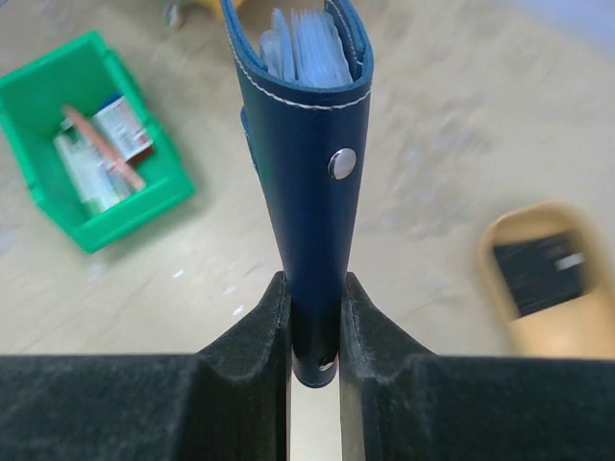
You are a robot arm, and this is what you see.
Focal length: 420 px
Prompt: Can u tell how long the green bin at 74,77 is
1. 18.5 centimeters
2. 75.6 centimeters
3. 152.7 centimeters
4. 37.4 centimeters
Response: 1.

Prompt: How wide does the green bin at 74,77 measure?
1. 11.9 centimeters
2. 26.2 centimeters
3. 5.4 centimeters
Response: 1.

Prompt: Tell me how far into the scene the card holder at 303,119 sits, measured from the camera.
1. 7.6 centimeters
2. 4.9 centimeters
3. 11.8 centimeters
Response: 1.

